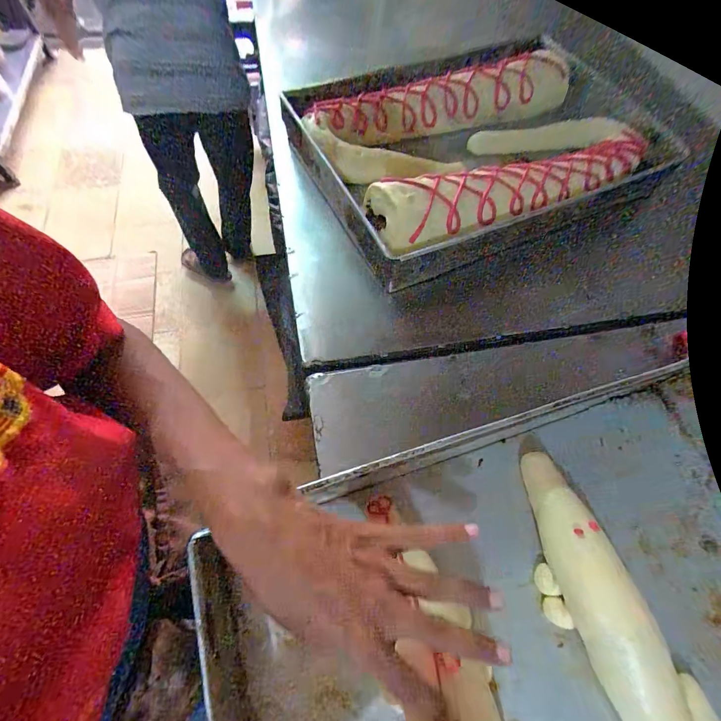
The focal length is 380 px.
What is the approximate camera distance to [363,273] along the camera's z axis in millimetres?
488

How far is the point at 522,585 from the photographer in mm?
345

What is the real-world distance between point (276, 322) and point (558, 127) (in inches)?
31.76

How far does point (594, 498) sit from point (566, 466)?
0.038 metres

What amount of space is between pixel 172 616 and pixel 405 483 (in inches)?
8.92

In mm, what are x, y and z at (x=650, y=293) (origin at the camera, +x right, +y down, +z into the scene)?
(378, -88, 494)

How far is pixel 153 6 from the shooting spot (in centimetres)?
90.2

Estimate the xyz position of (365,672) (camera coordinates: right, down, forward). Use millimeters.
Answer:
(4, 254, 309)

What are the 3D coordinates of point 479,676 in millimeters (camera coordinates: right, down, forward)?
(88, 234, 281)

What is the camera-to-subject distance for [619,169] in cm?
55.8

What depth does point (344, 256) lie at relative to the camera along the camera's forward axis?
1.657ft

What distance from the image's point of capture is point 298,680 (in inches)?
12.03

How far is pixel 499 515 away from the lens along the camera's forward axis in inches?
14.44

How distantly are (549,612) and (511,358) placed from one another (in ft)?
0.818

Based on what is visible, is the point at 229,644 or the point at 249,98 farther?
the point at 249,98

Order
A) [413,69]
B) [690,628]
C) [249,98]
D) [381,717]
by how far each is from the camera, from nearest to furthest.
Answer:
[381,717] < [690,628] < [413,69] < [249,98]

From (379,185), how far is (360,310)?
0.164 m

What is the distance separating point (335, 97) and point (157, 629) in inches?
26.39

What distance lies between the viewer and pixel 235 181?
1.456m

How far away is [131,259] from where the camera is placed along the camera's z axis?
5.702ft

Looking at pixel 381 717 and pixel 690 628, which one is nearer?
pixel 381 717

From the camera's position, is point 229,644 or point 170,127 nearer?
point 229,644

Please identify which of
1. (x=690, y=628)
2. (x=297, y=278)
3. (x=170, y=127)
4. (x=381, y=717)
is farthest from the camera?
(x=170, y=127)
